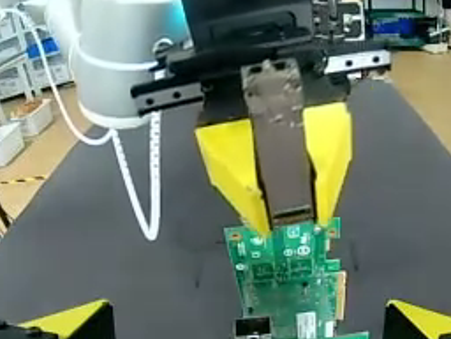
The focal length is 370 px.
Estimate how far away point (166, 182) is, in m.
0.54
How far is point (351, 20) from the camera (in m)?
3.20
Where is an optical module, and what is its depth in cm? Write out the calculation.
Position in the image: (282, 119)
Edges: (253, 146), (306, 139)
Apparent size = sqrt((306 - 253)^2 + (146 - 139)^2) = 53 px
Real size: about 1.4 cm
Distance = focal length * real size / apparent size = 370 * 1.4 / 53 = 9.8 cm
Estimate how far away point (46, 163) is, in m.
2.46
